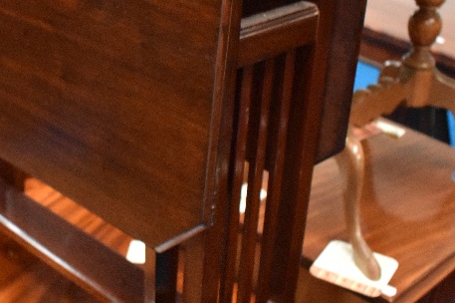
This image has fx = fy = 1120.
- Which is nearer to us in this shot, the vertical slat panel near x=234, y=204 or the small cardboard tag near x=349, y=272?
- The vertical slat panel
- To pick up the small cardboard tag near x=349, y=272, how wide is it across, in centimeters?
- 6.7 centimeters
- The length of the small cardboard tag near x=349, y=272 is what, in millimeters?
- 120 millimeters
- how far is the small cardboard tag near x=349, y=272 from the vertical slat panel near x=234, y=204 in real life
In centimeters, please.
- 41.6 centimeters
